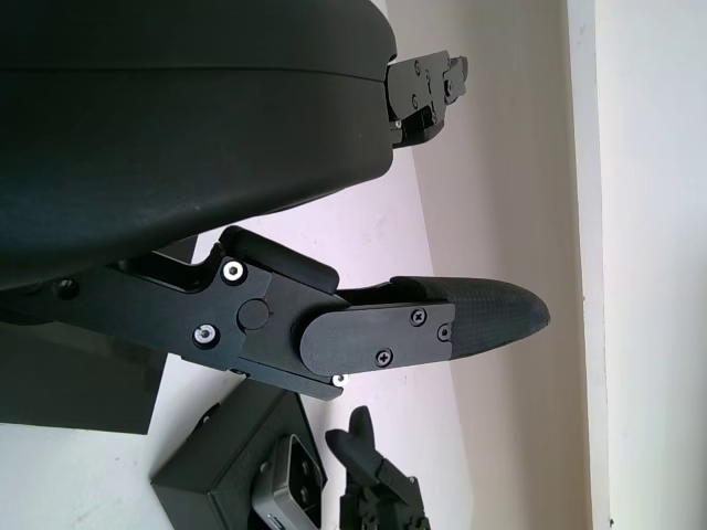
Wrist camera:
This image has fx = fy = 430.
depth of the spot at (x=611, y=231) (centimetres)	47
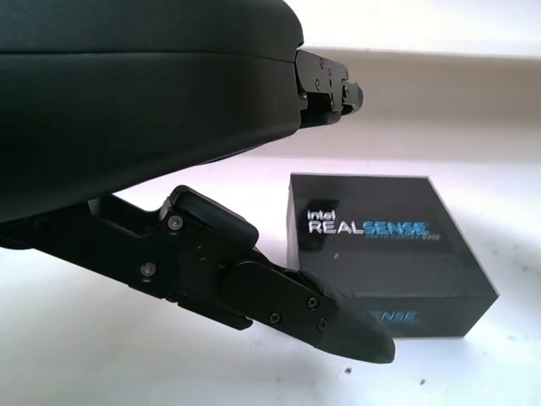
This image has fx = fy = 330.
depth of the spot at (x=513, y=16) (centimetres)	46
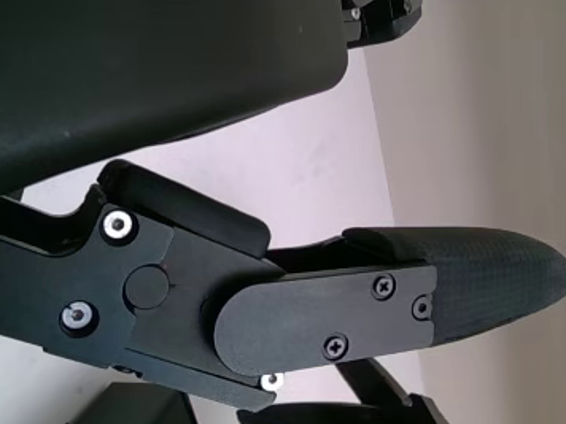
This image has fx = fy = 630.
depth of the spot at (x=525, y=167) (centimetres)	47
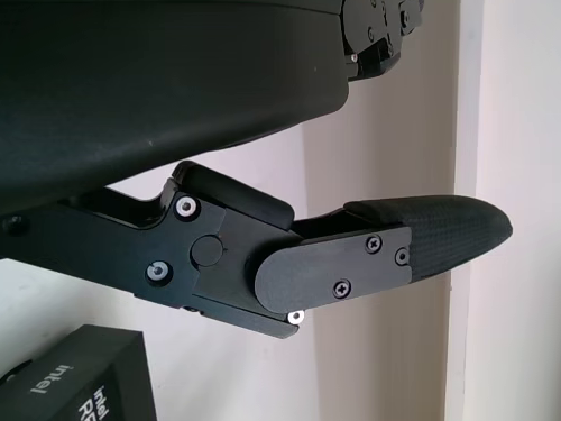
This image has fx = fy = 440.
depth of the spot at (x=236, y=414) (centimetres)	36
